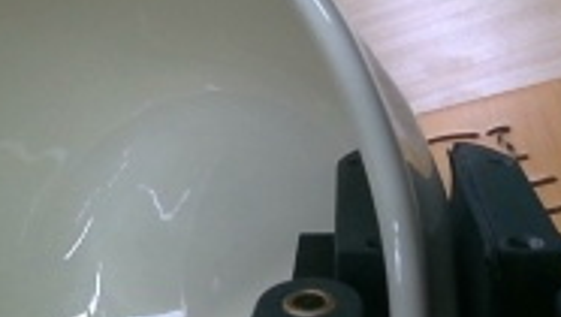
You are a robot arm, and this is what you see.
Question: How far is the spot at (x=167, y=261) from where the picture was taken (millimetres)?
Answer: 180

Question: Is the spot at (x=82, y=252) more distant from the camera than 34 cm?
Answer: no

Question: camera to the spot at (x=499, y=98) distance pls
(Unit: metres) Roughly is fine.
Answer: 0.28

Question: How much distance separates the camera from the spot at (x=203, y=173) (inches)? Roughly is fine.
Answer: 7

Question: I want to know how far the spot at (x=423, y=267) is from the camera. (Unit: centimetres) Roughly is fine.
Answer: 7

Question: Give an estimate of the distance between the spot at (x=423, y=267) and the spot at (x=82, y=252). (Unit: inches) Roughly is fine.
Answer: 5

